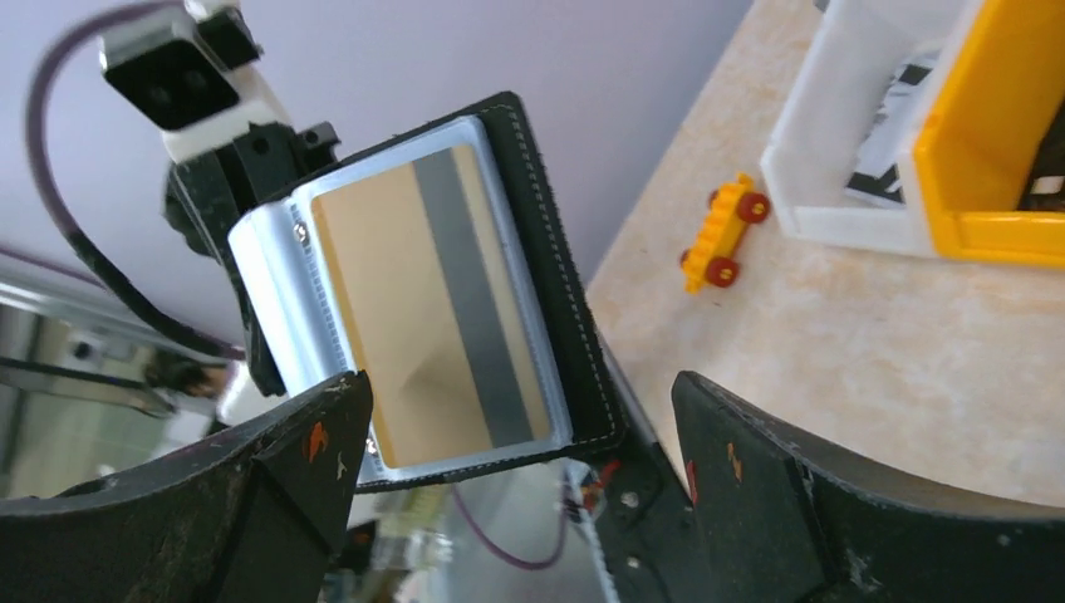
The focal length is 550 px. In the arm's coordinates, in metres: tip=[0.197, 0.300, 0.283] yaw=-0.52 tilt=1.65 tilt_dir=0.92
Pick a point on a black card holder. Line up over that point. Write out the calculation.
Black card holder: at (593, 402)
Going straight down, the gripper lands at: (528, 384)
Offset right in the image ≈ 0.005 m
Offset up in the image ≈ -0.002 m
Image right, in the arm's axes = (cos(yaw), sin(yaw)) = (cos(-0.52), sin(-0.52)) = (0.868, -0.497)
Image up, in the arm's axes = (-sin(yaw), cos(yaw)) = (0.497, 0.868)
Move = offset right × image right + offset up × image up = 0.005 × (0.868, -0.497) + (-0.002) × (0.497, 0.868) = (0.003, -0.004) m
Target = tip + move = (0.197, 0.300) + (0.003, -0.004) = (0.200, 0.296) m
Length of the move = √(0.003² + (-0.004)²) = 0.005 m
Lined up before the move (within 0.02 m)? 0.005 < 0.02, so yes
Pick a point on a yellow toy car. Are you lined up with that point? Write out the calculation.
Yellow toy car: at (737, 201)
Going straight down, the gripper lands at: (528, 384)
Offset right in the image ≈ -0.022 m (as if seen from straight overhead; perspective puts the point's pixel right of the landing spot)
Offset up in the image ≈ 0.332 m
Image right, in the arm's axes = (cos(yaw), sin(yaw)) = (cos(-0.52), sin(-0.52)) = (0.868, -0.497)
Image up, in the arm's axes = (-sin(yaw), cos(yaw)) = (0.497, 0.868)
Move = offset right × image right + offset up × image up = -0.022 × (0.868, -0.497) + 0.332 × (0.497, 0.868) = (0.146, 0.299) m
Target = tip + move = (0.197, 0.300) + (0.146, 0.299) = (0.343, 0.599) m
Length of the move = √(0.146² + 0.299²) = 0.333 m
Lined up (within 0.02 m)? 0.333 ≥ 0.02, so no
